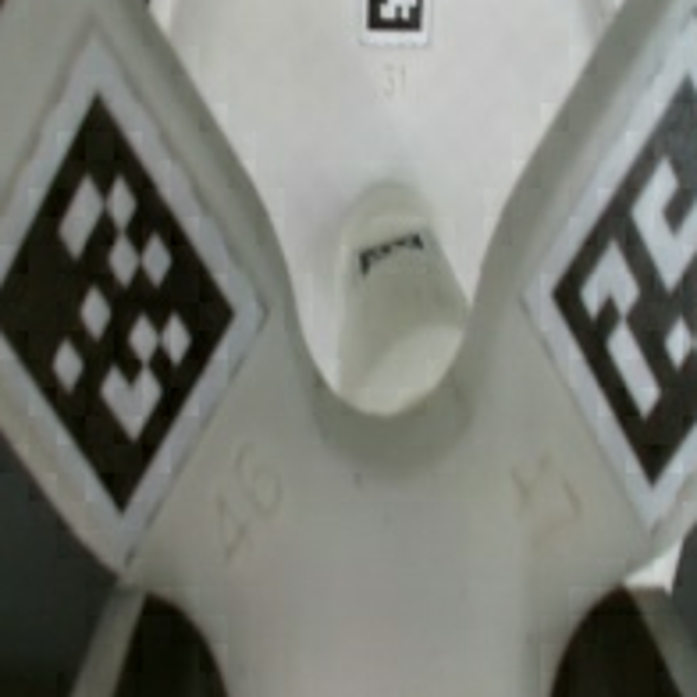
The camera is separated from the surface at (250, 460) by 70 millimetres.
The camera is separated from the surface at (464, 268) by 221 millimetres.
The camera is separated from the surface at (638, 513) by 71 millimetres.
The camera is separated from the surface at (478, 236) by 218 millimetres.
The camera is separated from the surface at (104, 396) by 67 millimetres.
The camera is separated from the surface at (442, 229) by 217 millimetres.
